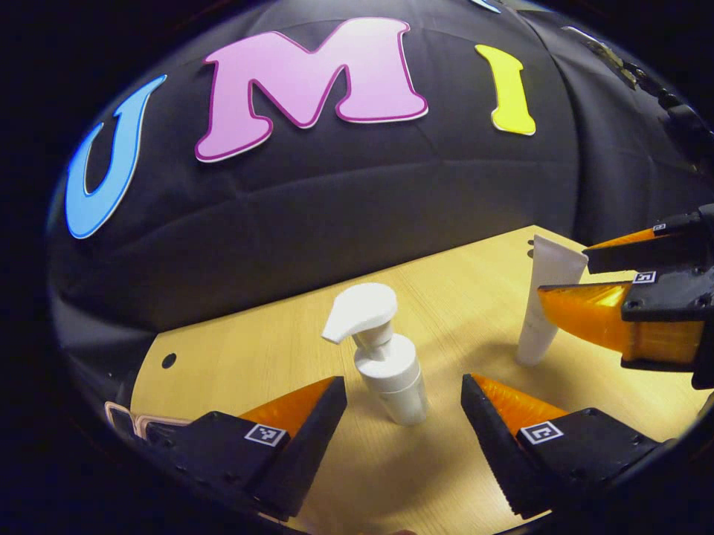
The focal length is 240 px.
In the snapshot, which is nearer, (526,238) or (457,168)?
(457,168)

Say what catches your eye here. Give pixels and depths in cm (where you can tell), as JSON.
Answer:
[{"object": "wooden table", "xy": [447, 290], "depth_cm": 41.6}, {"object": "white tube", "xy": [538, 324]}, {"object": "white pump bottle", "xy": [389, 368], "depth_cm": 14.6}]

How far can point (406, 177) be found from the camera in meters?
0.364

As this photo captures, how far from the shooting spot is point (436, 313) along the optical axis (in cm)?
37.5

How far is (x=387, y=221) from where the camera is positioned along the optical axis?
0.404m

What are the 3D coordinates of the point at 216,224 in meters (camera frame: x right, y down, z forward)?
(-0.231, -0.077, 0.336)

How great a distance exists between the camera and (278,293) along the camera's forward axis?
43.6 centimetres

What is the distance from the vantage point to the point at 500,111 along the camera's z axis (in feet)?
1.035

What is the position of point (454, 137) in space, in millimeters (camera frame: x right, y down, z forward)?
(154, -262, 337)

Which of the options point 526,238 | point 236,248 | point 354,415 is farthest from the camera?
point 526,238

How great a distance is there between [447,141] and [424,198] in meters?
0.127

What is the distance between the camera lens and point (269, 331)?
432 mm

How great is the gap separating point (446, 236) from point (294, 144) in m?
0.340

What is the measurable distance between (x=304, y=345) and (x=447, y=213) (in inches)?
14.65

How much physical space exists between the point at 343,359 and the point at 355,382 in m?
0.051

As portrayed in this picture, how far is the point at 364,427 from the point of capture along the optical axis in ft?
0.758

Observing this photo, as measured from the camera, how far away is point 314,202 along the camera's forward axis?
0.358 metres

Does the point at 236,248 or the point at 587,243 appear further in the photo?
the point at 587,243
